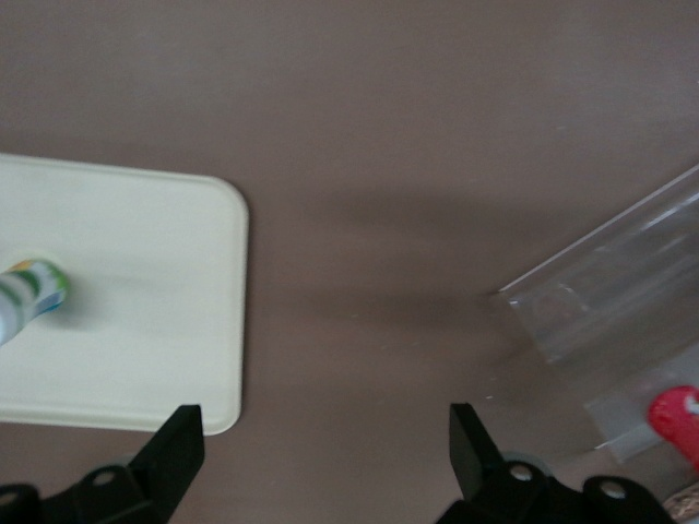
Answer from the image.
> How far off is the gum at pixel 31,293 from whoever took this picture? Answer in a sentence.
That's 34.8 cm.
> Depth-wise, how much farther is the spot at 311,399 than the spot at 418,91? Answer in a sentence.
The spot at 311,399 is farther by 8.9 cm.
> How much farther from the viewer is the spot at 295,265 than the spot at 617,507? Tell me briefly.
31.4 cm farther.
